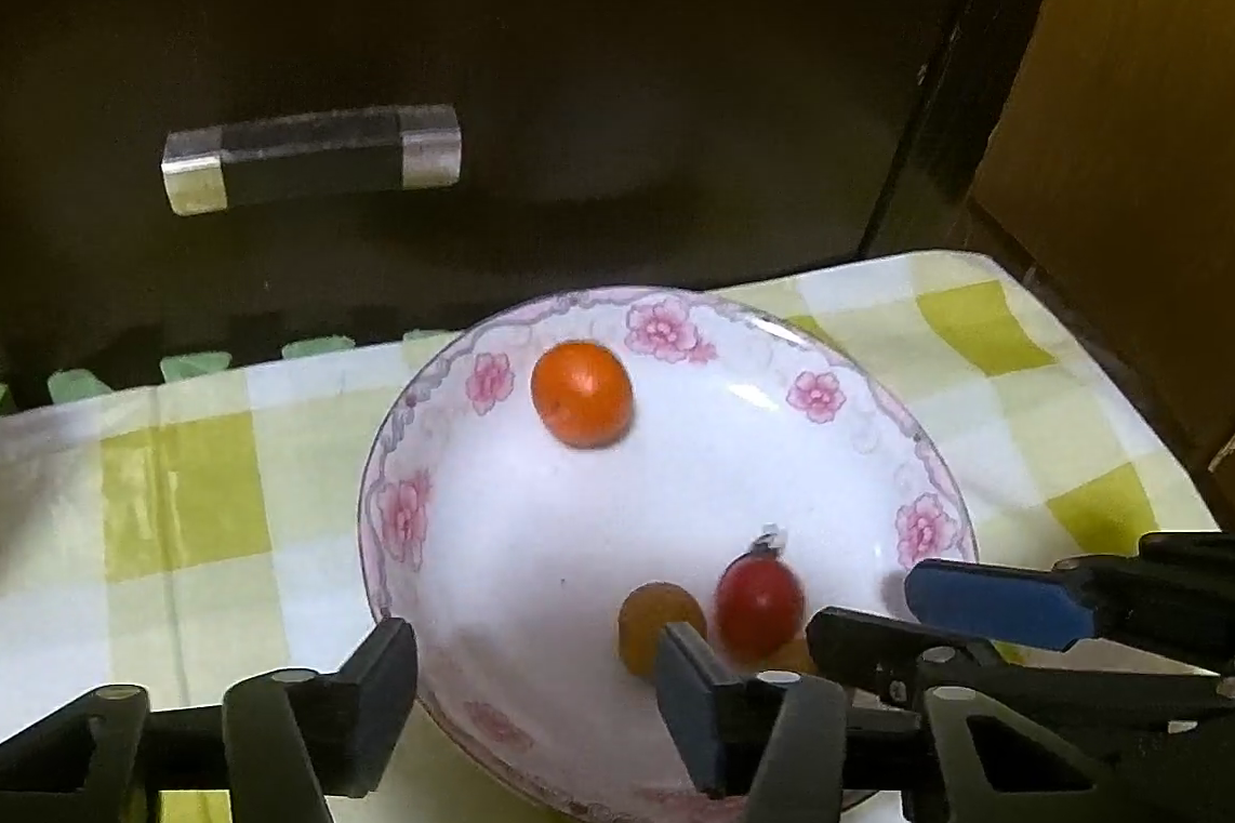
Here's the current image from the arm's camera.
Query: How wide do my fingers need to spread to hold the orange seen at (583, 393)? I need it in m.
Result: about 0.032 m
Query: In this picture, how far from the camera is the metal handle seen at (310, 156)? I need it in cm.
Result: about 21.7 cm
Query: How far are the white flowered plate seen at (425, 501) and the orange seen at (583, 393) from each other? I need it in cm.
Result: about 5.8 cm
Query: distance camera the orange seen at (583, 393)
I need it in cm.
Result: about 24.7 cm
